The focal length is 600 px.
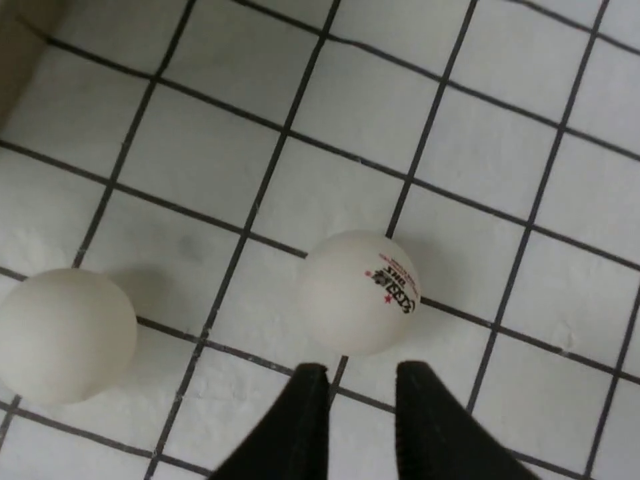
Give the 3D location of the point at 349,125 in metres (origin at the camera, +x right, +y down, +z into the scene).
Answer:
(0.010, -0.039, 0.205)

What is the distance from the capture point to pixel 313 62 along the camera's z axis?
0.21 meters

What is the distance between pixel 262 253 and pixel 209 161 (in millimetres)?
35

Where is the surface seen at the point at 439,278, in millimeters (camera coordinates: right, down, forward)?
(41, 13, 203)

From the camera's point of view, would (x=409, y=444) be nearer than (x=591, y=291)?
Yes

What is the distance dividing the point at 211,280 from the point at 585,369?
130 mm

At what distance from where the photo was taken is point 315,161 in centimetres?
20.3

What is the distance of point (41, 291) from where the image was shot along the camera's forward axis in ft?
0.57

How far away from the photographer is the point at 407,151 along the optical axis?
0.21 metres

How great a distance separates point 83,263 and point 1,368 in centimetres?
4.0

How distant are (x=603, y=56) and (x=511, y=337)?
0.348 ft

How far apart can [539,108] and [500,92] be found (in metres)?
0.01

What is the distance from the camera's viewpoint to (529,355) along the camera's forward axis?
0.666ft

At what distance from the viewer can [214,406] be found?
0.19 metres

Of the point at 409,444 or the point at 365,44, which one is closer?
the point at 409,444

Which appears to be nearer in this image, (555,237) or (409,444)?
(409,444)

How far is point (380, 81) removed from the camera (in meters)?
0.21

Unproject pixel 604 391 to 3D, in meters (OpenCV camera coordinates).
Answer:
(0.097, 0.052, 0.204)

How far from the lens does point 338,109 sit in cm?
20.6

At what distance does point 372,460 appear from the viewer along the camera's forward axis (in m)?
0.20

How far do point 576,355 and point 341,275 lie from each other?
0.301 feet
